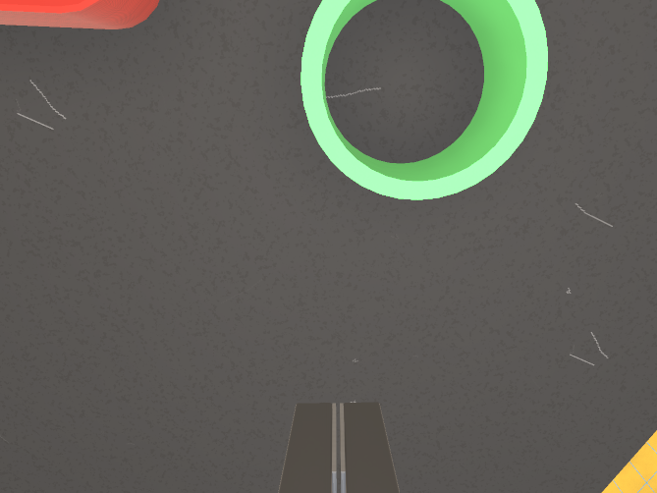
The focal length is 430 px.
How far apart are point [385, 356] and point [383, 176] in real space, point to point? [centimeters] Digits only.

12.6

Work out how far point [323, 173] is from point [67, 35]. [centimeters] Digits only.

13.4

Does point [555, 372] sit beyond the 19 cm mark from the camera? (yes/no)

yes

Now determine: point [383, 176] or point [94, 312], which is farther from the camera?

point [94, 312]

